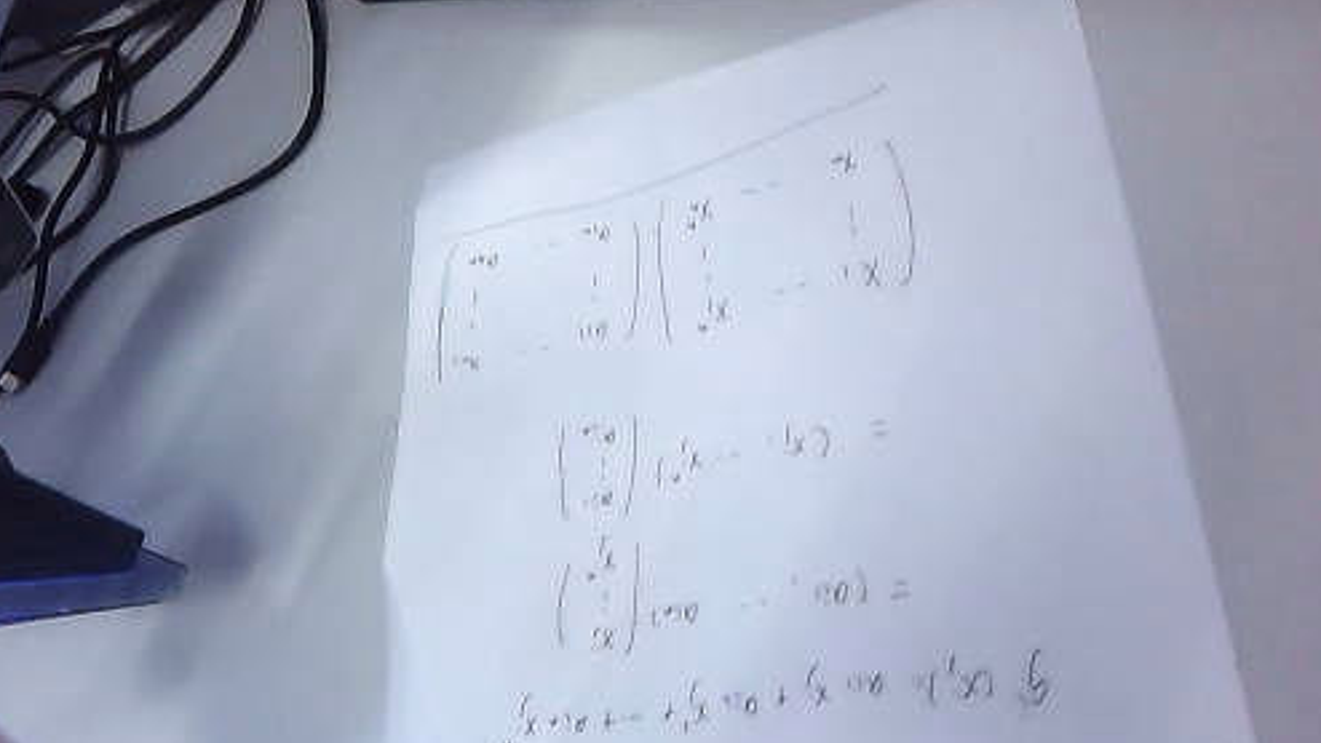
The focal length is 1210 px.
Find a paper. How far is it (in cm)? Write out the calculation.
Pixel: (800, 575)
Opposite edges: (391, 511), (1196, 511)
Size in pixels = 1196 - 391 = 805 px
True size: about 21.5 cm
Depth = focal length * true size / size in pixels = 1210 * 21.5 / 805 = 32.3 cm
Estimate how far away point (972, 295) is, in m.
0.31
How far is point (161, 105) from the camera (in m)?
0.54
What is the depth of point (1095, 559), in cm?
27.3
